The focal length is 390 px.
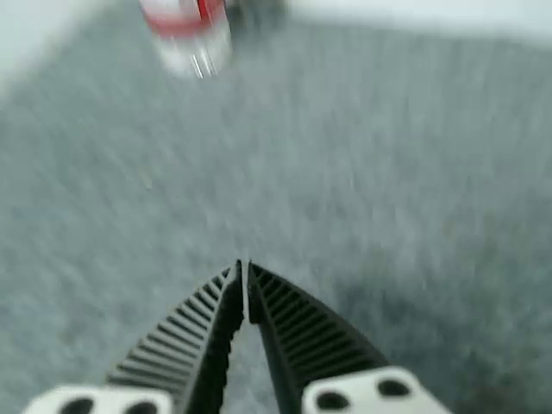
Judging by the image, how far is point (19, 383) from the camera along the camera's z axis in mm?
196

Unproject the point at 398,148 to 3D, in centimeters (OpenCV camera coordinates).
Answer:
(8.6, -3.6, 25.7)

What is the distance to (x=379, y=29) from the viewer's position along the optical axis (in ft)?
1.015

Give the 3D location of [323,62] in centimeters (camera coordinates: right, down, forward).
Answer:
(4.5, -11.2, 31.1)

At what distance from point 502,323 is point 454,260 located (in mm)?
36

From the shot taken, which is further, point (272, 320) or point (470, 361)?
point (470, 361)

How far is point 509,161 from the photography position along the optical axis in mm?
244

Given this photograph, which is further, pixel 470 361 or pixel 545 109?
pixel 545 109

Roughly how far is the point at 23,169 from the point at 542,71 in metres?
0.375

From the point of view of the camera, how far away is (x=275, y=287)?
118 mm

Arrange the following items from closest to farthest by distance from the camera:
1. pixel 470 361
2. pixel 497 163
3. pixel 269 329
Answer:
pixel 269 329 → pixel 470 361 → pixel 497 163

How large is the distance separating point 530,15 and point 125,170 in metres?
0.296

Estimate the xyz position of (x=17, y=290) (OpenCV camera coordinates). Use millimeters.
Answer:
(-143, 50, 226)

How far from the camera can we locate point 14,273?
23.3 cm

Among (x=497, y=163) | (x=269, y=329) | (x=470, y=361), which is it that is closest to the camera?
(x=269, y=329)

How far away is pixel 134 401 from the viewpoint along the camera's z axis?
0.071m

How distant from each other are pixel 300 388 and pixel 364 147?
20.5 centimetres

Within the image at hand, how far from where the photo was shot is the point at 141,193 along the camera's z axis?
25.6cm

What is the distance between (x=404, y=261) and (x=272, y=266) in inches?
2.78

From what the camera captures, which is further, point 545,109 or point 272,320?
point 545,109

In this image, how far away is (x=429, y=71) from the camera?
0.288 metres

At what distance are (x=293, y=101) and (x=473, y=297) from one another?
17.7cm

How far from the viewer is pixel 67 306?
215 millimetres
